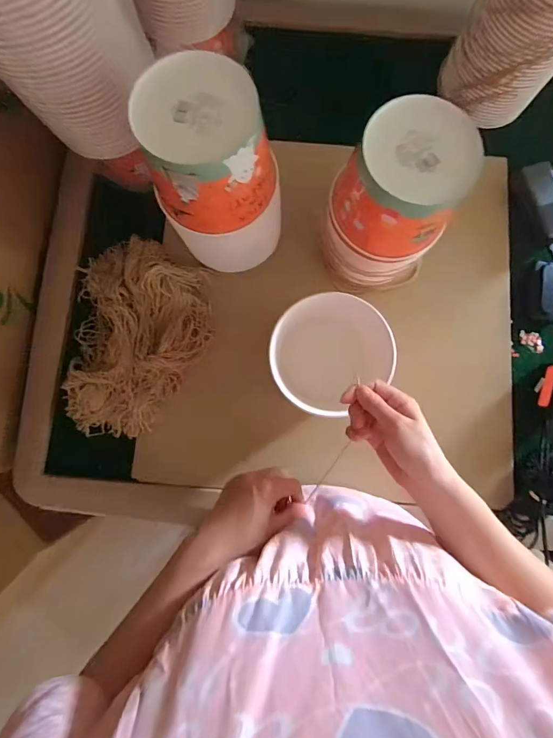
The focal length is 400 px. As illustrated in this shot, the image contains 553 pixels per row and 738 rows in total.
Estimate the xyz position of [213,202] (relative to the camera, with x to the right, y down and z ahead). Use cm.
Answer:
(-7.1, -19.0, 42.3)

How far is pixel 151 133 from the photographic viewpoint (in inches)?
14.22

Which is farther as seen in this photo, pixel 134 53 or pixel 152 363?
pixel 152 363

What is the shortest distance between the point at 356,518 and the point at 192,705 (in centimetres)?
22.5

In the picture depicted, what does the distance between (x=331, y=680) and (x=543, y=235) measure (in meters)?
0.662

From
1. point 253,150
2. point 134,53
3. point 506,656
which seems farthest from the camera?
point 134,53

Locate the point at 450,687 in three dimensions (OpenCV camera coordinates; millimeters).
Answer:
(104, 184, 263)

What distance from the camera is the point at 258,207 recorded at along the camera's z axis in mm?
467

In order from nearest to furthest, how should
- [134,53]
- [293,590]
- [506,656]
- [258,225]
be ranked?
[506,656] → [293,590] → [134,53] → [258,225]

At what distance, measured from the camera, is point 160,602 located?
0.405 meters

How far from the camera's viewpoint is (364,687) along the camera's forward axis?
0.269 m

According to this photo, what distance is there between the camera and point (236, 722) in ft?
0.829

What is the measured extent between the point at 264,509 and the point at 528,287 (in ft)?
1.835

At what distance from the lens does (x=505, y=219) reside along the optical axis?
25.74 inches

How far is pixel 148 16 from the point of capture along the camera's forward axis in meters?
0.482

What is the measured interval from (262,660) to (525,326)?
62.0 centimetres

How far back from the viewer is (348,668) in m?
0.281

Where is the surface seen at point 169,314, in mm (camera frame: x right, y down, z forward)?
(-167, -93, 614)

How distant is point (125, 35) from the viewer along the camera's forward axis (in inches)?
15.69

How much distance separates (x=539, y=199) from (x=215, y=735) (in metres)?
0.762

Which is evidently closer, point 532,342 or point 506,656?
point 506,656

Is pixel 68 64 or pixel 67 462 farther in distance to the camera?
pixel 67 462

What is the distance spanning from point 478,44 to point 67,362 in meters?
0.812
